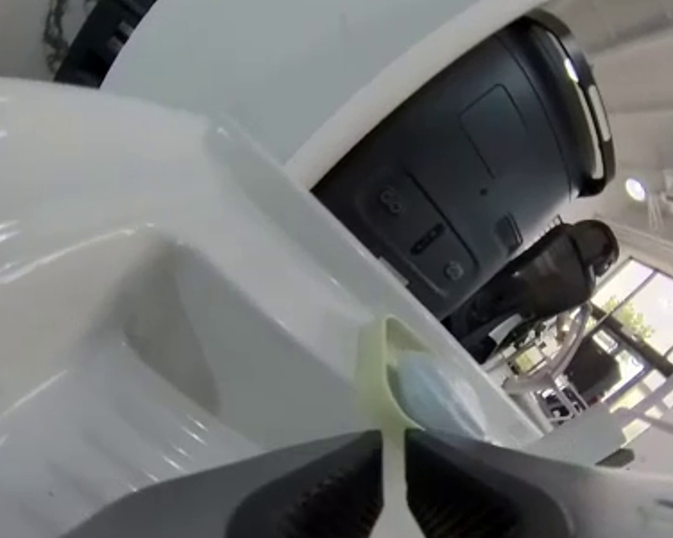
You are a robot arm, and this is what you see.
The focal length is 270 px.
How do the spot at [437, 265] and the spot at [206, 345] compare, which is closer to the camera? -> Of the two, the spot at [437, 265] and the spot at [206, 345], the one nearest the camera is the spot at [206, 345].
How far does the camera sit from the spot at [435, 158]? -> Looking through the camera, the spot at [435, 158] is about 46.2 cm away.
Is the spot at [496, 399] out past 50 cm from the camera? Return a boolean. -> False
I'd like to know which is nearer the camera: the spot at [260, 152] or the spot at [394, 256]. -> In the comparison between the spot at [260, 152] and the spot at [394, 256], the closer to the camera is the spot at [260, 152].
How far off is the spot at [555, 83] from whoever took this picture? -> Looking through the camera, the spot at [555, 83] is about 38.1 cm away.
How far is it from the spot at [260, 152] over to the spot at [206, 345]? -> The direct distance between the spot at [260, 152] and the spot at [206, 345] works out to 13.5 cm.
